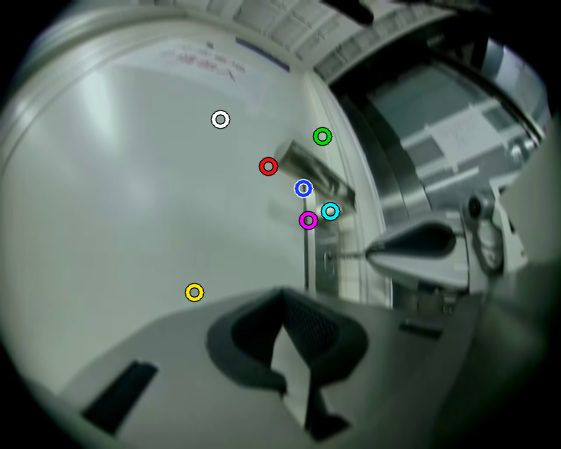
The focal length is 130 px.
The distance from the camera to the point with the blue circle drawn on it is 19.9 centimeters.
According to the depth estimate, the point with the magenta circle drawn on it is 18.3 centimeters from the camera.
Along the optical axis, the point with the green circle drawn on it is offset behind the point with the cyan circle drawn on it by 12.3 centimeters.
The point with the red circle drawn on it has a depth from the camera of 16.6 centimeters.
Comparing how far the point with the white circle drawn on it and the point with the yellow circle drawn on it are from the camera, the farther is the point with the white circle drawn on it.
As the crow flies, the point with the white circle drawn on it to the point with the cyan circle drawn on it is 19.1 centimeters.
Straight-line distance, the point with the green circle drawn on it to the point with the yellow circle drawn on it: 40.0 centimeters.
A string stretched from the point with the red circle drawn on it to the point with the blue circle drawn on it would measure 6.5 centimeters.
